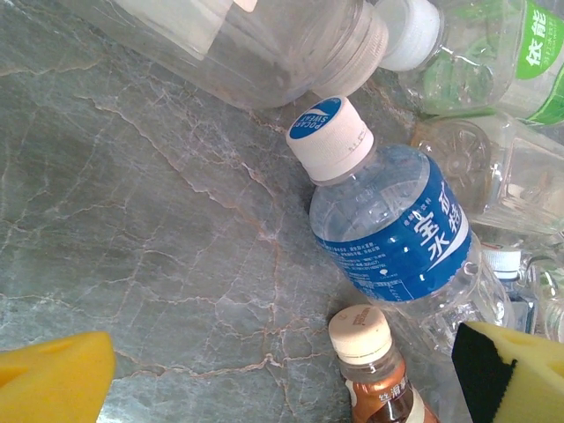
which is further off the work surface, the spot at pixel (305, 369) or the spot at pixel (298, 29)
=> spot at pixel (298, 29)
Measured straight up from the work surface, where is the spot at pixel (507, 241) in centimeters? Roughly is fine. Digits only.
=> 4
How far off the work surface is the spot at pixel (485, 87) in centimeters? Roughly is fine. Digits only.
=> 5
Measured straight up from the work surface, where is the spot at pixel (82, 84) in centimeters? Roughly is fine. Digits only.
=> 0
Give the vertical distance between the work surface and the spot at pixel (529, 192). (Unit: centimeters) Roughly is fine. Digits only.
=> 6
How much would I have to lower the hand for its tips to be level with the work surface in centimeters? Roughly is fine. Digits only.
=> 7
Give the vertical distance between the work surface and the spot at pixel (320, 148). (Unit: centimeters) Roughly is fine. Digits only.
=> 4
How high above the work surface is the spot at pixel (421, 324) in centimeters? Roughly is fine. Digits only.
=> 5
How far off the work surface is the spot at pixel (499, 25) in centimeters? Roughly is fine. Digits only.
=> 5
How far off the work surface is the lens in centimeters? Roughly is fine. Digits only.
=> 15
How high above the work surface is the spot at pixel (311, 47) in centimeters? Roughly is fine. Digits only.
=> 5
